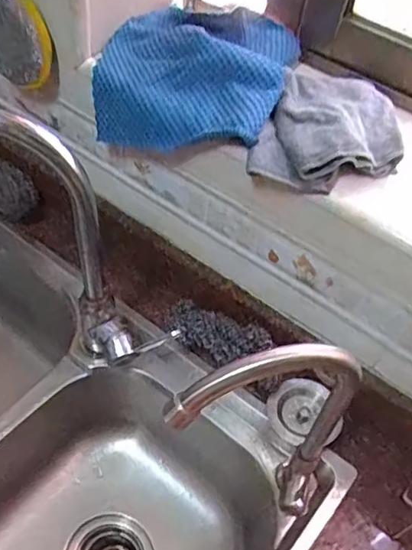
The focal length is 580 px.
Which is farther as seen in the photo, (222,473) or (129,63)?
(222,473)

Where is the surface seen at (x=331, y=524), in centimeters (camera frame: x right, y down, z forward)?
(12.8, 25.3, 58.0)

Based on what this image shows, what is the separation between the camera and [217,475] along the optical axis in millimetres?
740

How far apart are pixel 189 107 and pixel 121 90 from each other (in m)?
0.077

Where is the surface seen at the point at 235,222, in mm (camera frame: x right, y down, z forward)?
(33, -58, 650)

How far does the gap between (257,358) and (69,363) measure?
0.381 meters

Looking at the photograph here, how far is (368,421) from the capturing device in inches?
25.12

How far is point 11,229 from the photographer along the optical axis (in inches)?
31.53

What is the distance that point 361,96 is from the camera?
60.4 cm

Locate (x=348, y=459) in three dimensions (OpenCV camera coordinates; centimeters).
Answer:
(15.6, 20.1, 62.8)

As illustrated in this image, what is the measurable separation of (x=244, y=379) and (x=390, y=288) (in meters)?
0.233

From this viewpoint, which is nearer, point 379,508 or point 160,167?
point 379,508

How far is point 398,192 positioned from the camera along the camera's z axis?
0.556m

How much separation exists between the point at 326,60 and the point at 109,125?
0.252 m

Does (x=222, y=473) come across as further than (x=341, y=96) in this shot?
Yes

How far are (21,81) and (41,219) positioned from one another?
7.68 inches

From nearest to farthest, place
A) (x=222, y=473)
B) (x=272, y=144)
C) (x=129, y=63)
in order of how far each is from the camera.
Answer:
(x=272, y=144) < (x=129, y=63) < (x=222, y=473)

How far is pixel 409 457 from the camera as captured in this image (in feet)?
2.034

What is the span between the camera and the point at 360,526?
0.587m

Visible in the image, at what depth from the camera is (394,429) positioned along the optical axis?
0.625 m

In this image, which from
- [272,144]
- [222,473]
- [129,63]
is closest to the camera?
[272,144]

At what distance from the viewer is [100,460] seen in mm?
736

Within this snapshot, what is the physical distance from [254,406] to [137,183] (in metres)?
0.299
